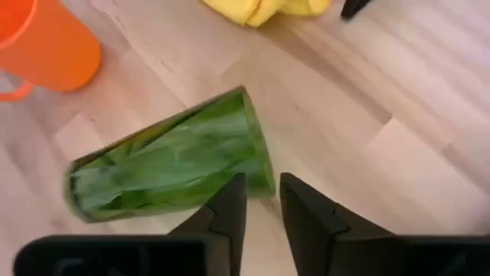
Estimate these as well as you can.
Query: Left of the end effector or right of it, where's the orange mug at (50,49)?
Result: Left
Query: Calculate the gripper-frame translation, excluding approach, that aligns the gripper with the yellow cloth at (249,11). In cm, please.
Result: Left by 0.5 cm / up by 8.8 cm
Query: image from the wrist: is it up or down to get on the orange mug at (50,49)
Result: Up
